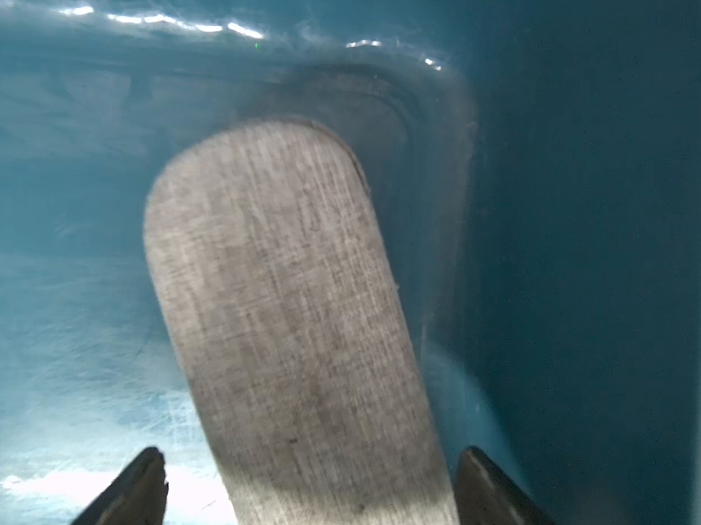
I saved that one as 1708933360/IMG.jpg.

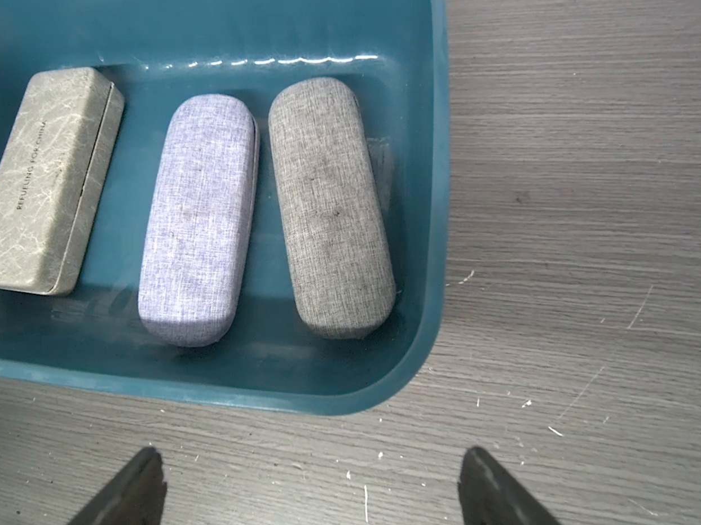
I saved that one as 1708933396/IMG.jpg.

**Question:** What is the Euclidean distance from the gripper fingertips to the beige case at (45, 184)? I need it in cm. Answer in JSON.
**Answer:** {"answer_cm": 25.7}

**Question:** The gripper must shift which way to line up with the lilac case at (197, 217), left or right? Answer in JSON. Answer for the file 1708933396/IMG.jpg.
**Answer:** {"answer": "left"}

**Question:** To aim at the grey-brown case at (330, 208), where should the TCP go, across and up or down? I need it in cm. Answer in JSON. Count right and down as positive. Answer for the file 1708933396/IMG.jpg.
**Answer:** {"right_cm": 0.1, "down_cm": -1.1}

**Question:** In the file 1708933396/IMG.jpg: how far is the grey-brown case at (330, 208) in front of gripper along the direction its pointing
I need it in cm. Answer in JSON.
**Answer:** {"answer_cm": 13.6}

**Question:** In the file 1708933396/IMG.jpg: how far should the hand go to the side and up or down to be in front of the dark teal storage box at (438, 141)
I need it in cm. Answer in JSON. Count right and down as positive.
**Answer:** {"right_cm": 5.2, "down_cm": -5.0}

